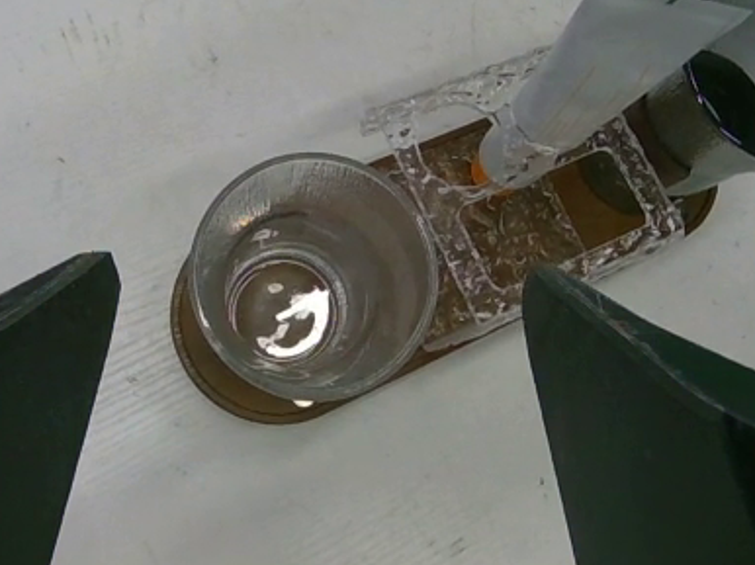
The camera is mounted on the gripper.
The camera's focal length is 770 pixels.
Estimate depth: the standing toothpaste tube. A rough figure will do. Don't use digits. two hundred seventy millimetres
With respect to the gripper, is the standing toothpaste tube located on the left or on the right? right
